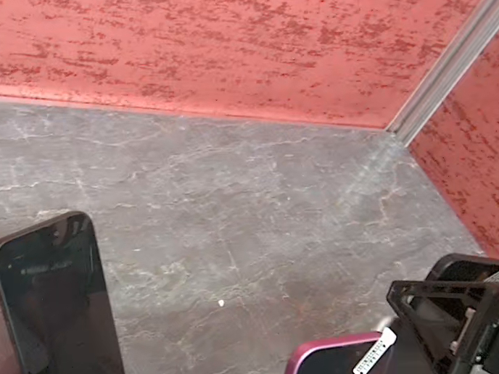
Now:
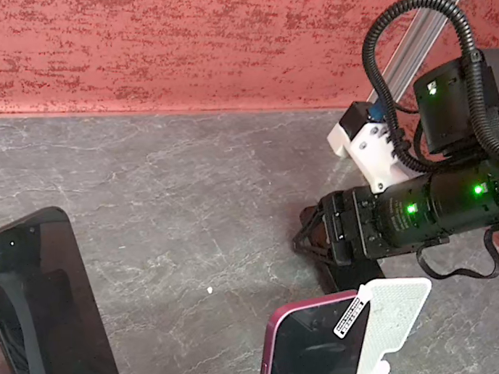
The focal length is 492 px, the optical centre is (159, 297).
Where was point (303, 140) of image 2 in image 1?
[325, 157]
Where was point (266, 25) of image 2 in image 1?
[300, 37]
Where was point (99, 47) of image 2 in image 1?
[130, 42]
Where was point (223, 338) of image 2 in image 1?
[231, 354]
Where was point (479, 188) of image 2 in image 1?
moved
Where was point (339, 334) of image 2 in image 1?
out of view
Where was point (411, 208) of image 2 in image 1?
moved
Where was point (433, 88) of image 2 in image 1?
moved
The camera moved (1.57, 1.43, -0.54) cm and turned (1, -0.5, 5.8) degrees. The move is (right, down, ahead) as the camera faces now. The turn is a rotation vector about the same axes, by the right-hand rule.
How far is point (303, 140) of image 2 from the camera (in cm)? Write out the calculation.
Match in image 1: (325, 157)
Lens distortion: small, but non-square pixels can throw off triangulation
Depth ≈ 71.4 cm
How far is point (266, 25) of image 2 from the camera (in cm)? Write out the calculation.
Match in image 1: (300, 37)
Lens distortion: small, but non-square pixels can throw off triangulation
Depth ≈ 66.2 cm
